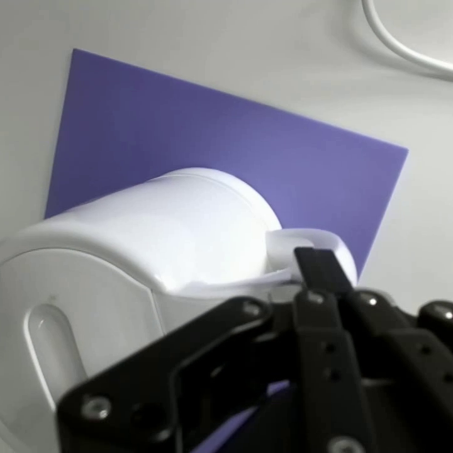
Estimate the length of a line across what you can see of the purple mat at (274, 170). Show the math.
True size: about 26.4 cm
Edge pixels: (58, 133), (392, 191)
Size in the image = sqrt((392 - 58)^2 + (191 - 133)^2) = 339 px
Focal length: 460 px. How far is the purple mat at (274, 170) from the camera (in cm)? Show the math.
Distance = focal length * true size / size in the image = 460 * 26.4 / 339 = 35.8 cm
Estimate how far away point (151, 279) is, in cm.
18.0
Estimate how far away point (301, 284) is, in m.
0.147
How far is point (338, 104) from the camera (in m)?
0.318
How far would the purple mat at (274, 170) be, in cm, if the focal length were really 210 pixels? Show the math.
Distance = focal length * true size / size in the image = 210 * 26.4 / 339 = 16.4 cm
